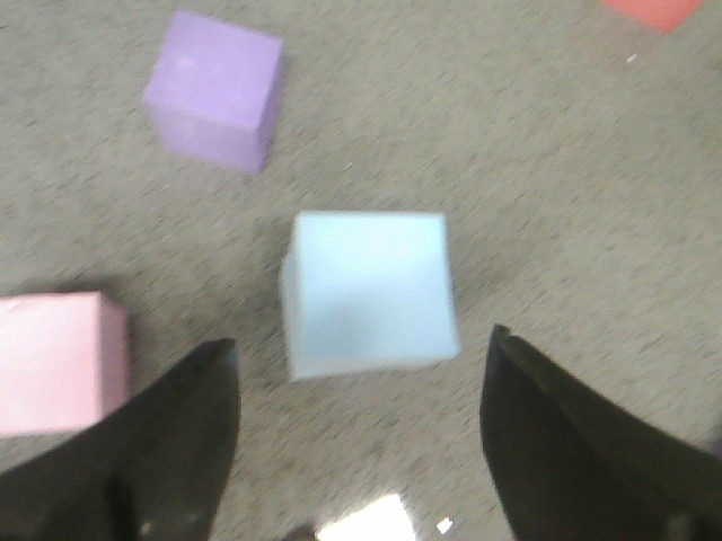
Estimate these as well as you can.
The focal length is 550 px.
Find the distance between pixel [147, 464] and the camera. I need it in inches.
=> approx. 2.9 in
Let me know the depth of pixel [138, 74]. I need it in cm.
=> approx. 35.4 cm
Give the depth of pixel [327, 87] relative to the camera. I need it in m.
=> approx. 0.376 m
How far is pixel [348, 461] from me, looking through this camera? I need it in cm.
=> approx. 30.9 cm
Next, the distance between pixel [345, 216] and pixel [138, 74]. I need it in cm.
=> approx. 21.3 cm
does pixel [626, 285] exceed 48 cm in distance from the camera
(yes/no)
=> no
